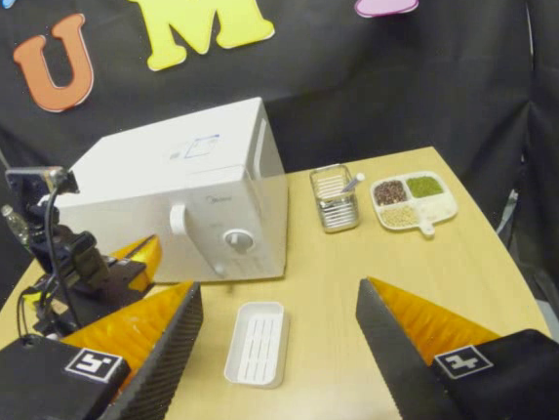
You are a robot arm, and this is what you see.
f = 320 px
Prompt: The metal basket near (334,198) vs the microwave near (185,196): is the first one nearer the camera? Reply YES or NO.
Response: NO

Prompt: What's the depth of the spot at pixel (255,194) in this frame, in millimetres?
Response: 428 millimetres or so.

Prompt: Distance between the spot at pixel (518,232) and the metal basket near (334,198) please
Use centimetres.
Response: I'd say 84.8 centimetres.

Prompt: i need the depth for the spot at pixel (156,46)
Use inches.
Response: That's 27.3 inches.

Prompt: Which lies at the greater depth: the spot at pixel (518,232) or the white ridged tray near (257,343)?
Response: That's the spot at pixel (518,232).

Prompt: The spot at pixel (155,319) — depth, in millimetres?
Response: Roughly 115 millimetres from the viewpoint.

